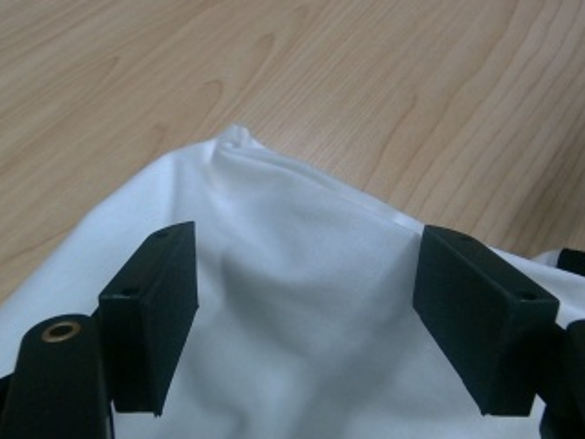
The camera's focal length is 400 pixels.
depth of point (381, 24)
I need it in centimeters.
24.2 centimeters

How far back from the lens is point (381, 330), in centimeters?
9.6 centimeters

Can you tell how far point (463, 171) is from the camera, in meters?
0.184 meters

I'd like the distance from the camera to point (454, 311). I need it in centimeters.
7.9 centimeters

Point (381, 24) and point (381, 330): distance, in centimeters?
20.8 centimeters

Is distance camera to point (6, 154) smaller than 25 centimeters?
yes

